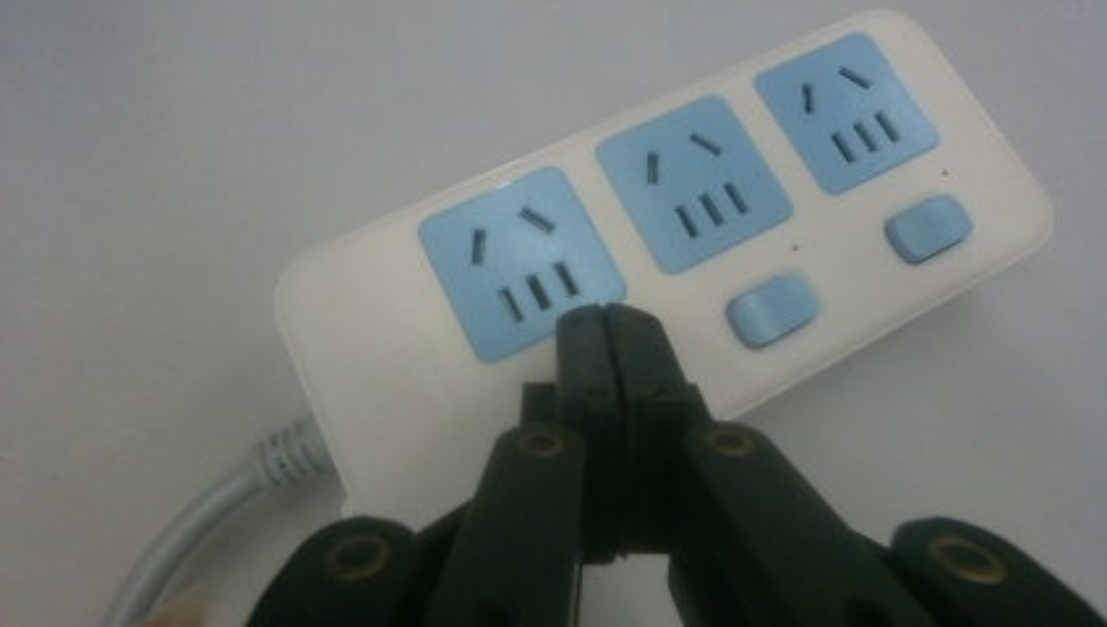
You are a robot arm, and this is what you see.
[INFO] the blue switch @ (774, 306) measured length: 1.8 cm
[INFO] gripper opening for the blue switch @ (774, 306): 1.1 cm
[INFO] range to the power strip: 12.4 cm
